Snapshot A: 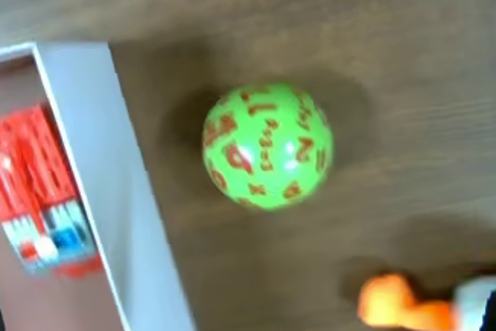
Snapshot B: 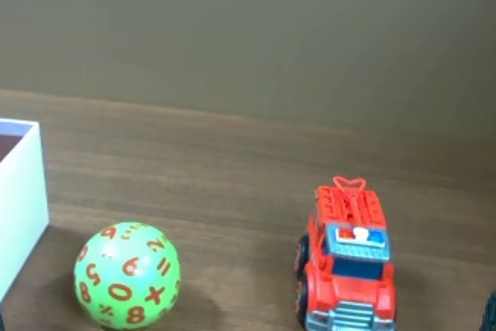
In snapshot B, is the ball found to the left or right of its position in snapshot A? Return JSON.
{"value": "left"}

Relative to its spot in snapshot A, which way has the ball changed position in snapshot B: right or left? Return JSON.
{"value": "left"}

